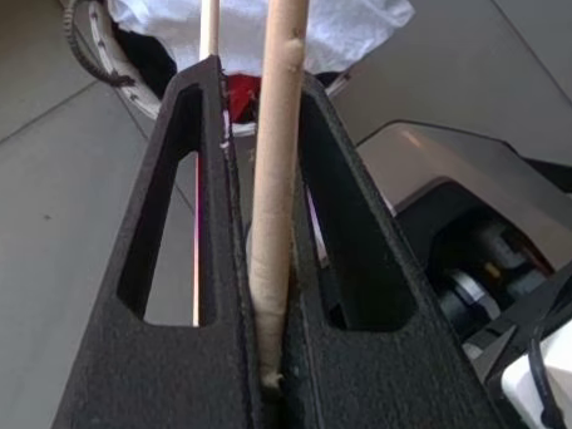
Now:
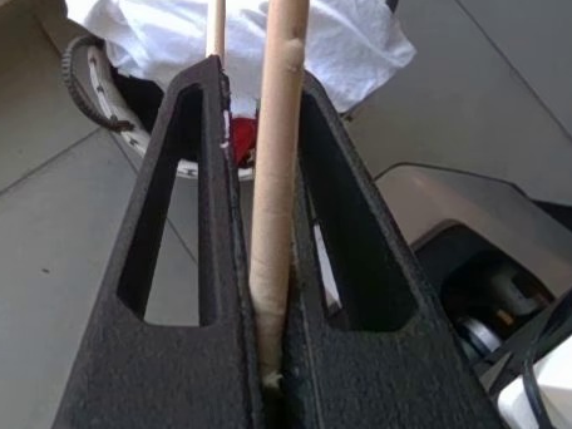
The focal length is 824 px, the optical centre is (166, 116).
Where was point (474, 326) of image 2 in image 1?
[462, 279]
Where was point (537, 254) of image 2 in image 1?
[526, 211]
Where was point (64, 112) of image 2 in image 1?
[66, 62]
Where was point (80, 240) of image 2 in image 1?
[80, 188]
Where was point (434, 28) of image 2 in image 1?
out of view
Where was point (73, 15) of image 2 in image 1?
out of view
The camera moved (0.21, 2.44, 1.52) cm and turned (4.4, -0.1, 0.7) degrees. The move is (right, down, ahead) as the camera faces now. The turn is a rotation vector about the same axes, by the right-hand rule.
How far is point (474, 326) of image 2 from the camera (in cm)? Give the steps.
Same point in image 1: (462, 279)
Lens distortion: small
Corrected for the turn = (462, 279) rotated by (-4.4, 0.1, -0.7) degrees = (471, 342)
Parallax in y = 342 - 326 = 16 px
Pixels from centre = 342 - 116 = 226 px
Depth = (focal length * move down - pixels from centre * move ahead) / parallax = (824 * 2.44 - 226 * 1.52) / 16 = (2010.56 - 343.52) / 16 = 1667.04 / 16 = 104.2 cm
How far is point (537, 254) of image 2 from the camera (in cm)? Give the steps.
Same point in image 1: (526, 211)
Lens distortion: small
Corrected for the turn = (526, 211) rotated by (-4.4, 0.1, -0.7) degrees = (533, 271)
Parallax in y = 271 - 254 = 17 px
Pixels from centre = 271 - 116 = 155 px
Depth = (focal length * move down - pixels from centre * move ahead) / parallax = (824 * 2.44 - 155 * 1.52) / 17 = (2010.56 - 235.6) / 17 = 1774.96 / 17 = 104.4 cm
